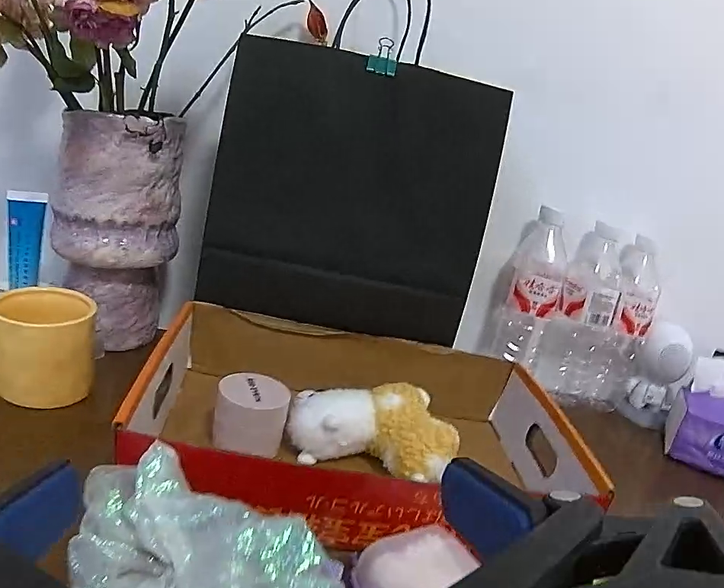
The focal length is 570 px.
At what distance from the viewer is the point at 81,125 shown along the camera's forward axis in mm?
452

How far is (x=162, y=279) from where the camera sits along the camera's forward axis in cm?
61.3

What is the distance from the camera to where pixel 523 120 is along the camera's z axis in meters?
0.613

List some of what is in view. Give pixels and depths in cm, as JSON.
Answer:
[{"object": "iridescent bag", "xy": [184, 543], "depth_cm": 21.4}]

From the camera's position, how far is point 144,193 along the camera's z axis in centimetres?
48.7

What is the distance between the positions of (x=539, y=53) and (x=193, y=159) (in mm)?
409

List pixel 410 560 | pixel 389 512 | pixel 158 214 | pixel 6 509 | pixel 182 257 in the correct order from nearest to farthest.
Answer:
pixel 6 509 < pixel 410 560 < pixel 389 512 < pixel 158 214 < pixel 182 257

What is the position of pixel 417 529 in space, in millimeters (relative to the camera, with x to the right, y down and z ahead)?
(38, 144, 331)

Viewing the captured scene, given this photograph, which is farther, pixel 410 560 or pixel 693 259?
pixel 693 259

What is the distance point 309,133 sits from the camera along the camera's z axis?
485 millimetres

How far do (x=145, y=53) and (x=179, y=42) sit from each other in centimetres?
4.0

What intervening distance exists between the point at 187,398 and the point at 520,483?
30.2cm

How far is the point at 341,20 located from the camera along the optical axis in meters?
0.560

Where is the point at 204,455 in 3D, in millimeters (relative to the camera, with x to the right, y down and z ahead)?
(-86, 90, 299)

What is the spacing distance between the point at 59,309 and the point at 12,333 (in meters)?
0.080

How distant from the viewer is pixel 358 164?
0.495 metres

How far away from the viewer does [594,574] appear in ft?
0.279
